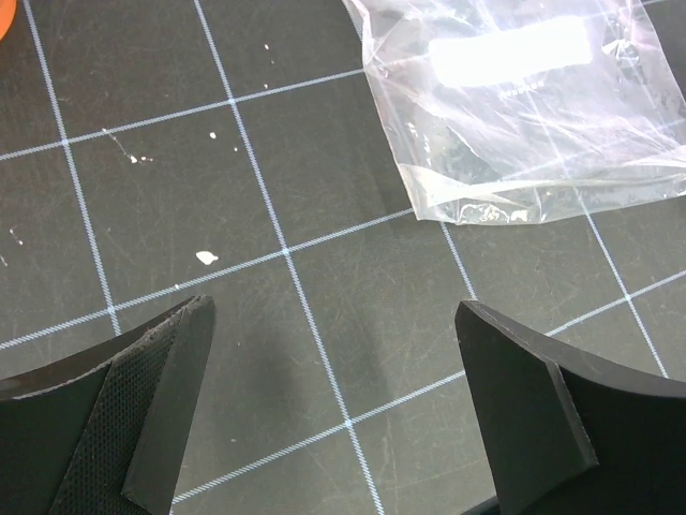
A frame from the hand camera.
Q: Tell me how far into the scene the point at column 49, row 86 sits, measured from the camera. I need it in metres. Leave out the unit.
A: 0.260
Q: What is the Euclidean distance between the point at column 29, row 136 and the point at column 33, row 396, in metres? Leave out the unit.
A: 0.252
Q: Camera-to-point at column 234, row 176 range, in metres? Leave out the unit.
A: 0.265
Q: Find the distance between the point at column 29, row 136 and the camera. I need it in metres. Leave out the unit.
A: 0.250
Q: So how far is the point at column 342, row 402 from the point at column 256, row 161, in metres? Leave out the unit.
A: 0.158
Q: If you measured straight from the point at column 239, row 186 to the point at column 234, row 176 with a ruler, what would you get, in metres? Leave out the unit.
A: 0.007
